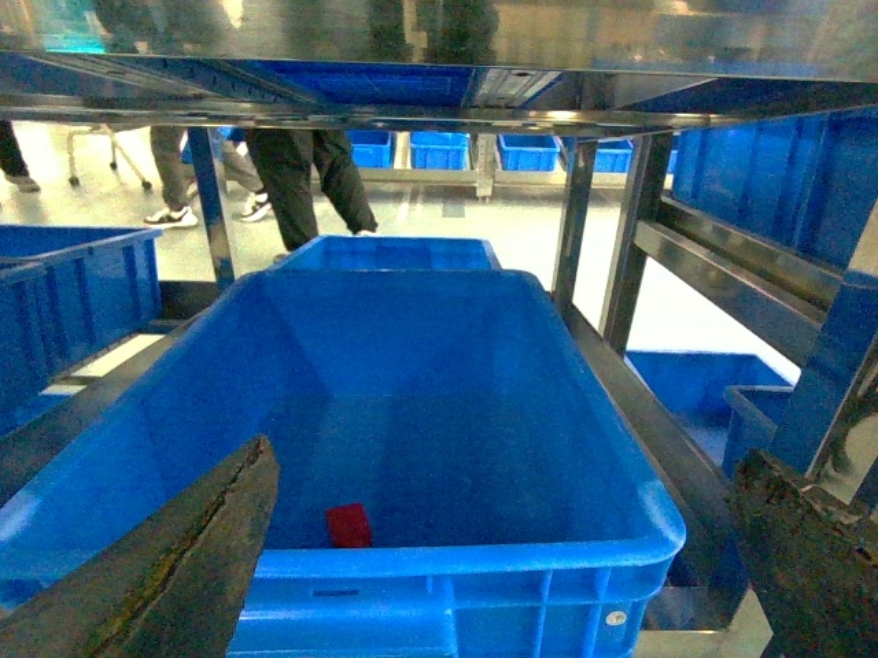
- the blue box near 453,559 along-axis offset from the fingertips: 3 inches
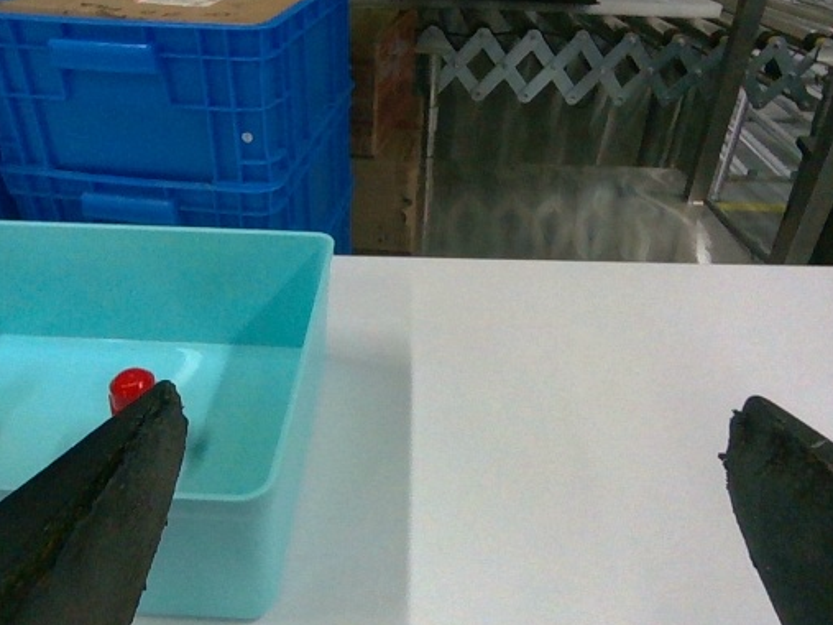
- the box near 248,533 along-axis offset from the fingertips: 5 inches
